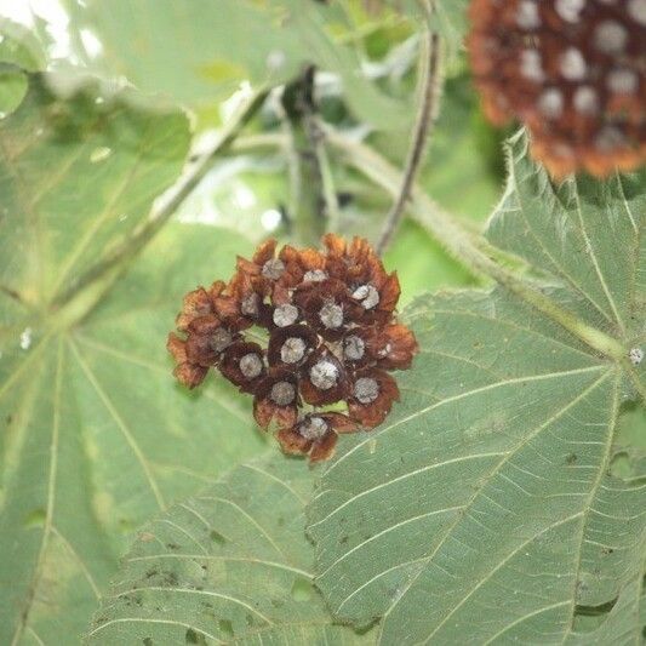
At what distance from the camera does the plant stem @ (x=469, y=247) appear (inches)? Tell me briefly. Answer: It's roughly 19.2 inches from the lens.
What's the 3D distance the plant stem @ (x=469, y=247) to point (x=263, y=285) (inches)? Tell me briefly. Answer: About 3.1 inches apart.
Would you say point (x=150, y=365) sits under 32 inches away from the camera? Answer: yes
